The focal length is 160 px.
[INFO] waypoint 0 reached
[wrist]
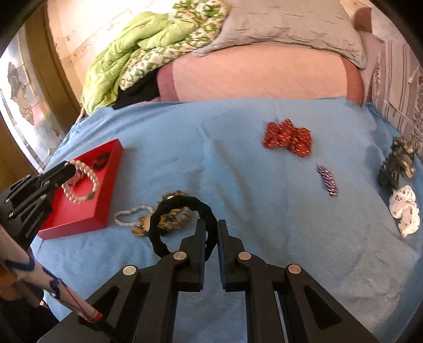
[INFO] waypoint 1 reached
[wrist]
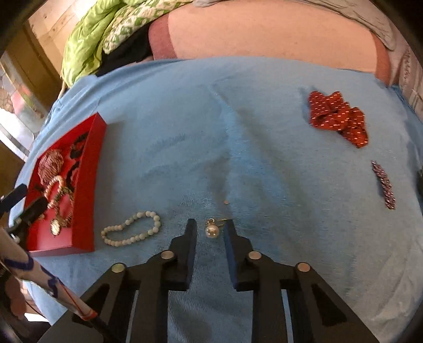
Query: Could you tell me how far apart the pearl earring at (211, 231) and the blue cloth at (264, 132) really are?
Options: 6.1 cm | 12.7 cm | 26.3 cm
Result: 12.7 cm
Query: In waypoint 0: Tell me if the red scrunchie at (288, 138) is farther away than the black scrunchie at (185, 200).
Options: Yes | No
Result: Yes
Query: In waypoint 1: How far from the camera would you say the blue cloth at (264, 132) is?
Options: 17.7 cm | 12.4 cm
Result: 17.7 cm
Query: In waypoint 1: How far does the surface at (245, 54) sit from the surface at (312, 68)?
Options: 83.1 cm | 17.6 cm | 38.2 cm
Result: 17.6 cm
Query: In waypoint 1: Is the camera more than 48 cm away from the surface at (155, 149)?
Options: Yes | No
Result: No
